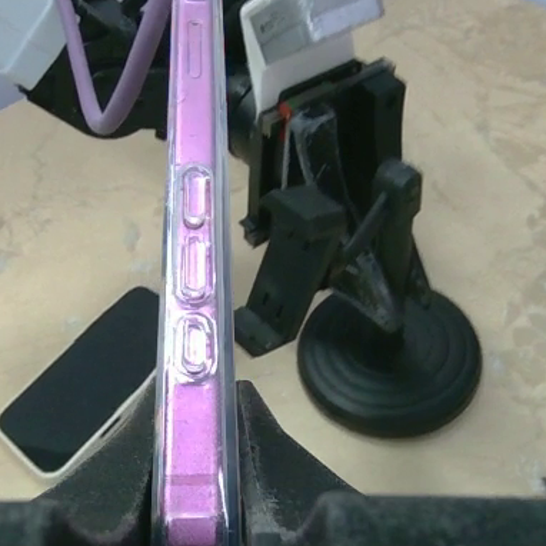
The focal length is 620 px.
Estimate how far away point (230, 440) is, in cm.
8.6
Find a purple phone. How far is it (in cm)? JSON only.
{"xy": [197, 505], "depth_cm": 8.0}
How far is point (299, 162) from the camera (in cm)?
29.7
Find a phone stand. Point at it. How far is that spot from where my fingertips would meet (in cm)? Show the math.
Where the fingertips would meet: pixel (205, 389), depth ≈ 15.0 cm
Phone stand: pixel (388, 348), depth ≈ 38.1 cm
Forward = object depth - fingertip depth = 38.1 - 15.0 = 23.1 cm
Right of the fingertips ≈ 11.0 cm
Down from the fingertips ≈ -0.2 cm
Distance = √(forward² + right² + down²) = √(23.1² + 11.0² + (-0.2)²) = 25.6 cm
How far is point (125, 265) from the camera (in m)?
0.501
